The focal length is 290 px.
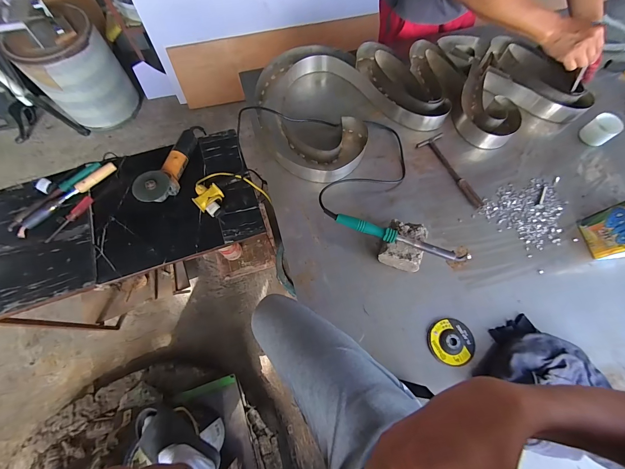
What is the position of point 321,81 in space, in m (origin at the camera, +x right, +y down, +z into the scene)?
(0.026, -0.455, 0.856)

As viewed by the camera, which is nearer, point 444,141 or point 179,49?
point 444,141

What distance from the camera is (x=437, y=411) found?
0.646ft

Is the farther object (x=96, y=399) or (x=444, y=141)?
(x=96, y=399)

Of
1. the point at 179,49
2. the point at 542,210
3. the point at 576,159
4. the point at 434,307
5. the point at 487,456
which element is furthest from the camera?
the point at 179,49

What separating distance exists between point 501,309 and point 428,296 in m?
0.157

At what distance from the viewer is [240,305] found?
4.542ft

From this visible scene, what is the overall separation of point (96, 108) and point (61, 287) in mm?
1243

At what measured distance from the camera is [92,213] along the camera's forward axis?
0.872 meters

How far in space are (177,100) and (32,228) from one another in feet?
4.085

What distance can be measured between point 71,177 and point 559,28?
4.560 feet

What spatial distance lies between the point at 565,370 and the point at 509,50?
888 millimetres

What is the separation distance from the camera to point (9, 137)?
1.637 metres

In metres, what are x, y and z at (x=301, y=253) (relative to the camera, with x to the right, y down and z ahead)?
(-0.026, 0.042, 0.658)

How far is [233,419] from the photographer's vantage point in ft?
3.570

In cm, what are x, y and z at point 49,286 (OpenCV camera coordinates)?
(-73.0, 14.5, 79.7)

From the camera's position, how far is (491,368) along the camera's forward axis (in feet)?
1.811

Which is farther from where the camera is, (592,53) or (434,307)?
(592,53)

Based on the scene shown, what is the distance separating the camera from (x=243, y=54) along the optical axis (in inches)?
67.37

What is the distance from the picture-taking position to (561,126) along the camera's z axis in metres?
0.839

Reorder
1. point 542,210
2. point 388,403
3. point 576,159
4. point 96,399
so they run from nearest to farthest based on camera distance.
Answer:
point 388,403 → point 542,210 → point 576,159 → point 96,399

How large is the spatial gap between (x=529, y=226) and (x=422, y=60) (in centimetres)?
57.3

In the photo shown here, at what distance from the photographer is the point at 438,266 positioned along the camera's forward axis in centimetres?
65.3
